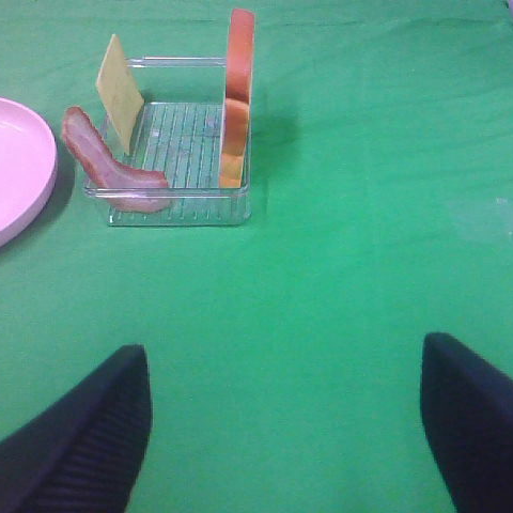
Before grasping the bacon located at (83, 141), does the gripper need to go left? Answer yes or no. Yes
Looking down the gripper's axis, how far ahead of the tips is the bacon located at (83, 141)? 329 mm
